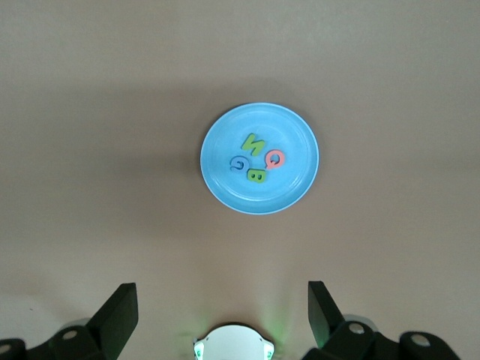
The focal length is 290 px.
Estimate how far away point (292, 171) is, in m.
0.513
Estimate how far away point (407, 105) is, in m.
0.474
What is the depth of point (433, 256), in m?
0.594
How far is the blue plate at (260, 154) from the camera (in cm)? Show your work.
Real size ≈ 19.7 cm
Edges: (207, 184), (312, 132)
Size in the image = √((312 - 207)² + (184 - 132)²) = 117 px
Depth = focal length · real size / size in the image = 290 · 19.7 / 117 = 48.8 cm
